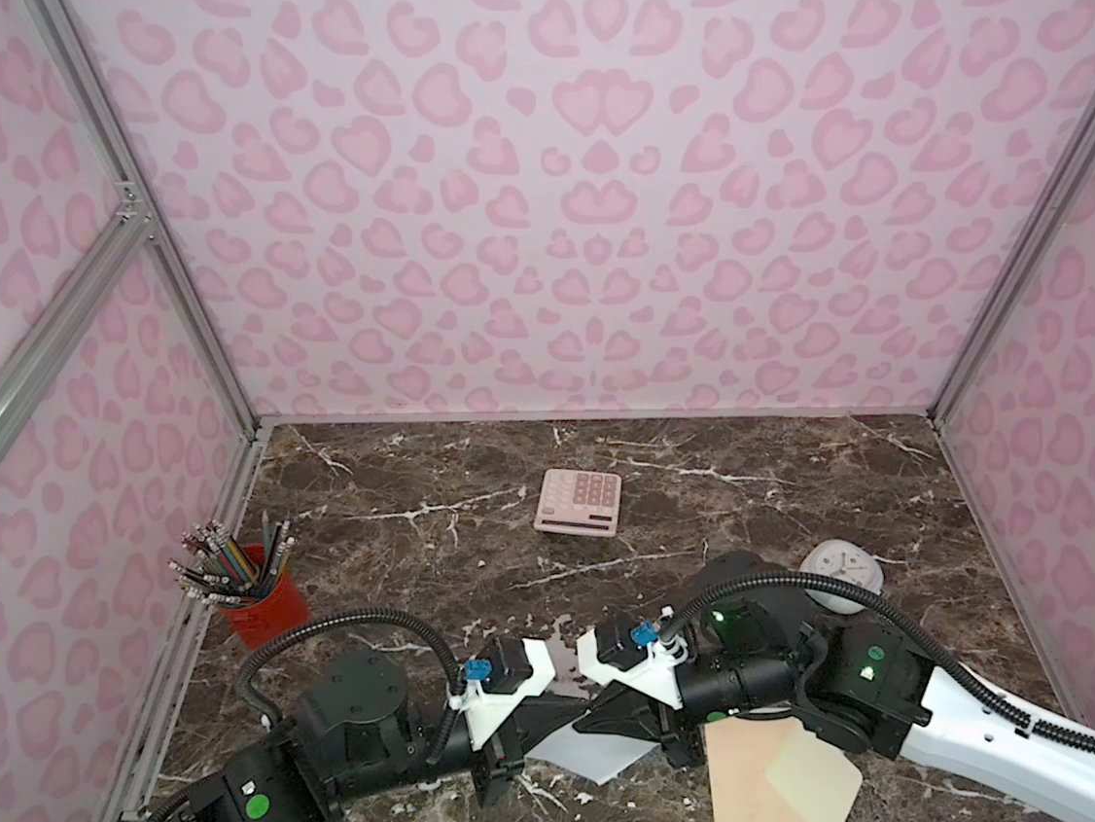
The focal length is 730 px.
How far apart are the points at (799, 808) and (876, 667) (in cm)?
40.6
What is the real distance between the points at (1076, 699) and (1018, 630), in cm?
11.5
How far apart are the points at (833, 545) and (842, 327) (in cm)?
35.3
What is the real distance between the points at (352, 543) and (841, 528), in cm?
72.7
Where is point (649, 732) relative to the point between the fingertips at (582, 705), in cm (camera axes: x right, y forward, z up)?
5.6, 0.1, -2.3
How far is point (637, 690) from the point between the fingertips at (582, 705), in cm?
7.8
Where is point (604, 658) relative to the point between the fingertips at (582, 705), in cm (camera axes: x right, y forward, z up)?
1.3, -8.0, 6.0
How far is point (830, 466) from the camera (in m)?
1.162
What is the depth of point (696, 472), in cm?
115.8
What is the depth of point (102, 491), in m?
0.910
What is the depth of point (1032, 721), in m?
0.454
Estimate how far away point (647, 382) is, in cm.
122.1
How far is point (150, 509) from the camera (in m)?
1.005
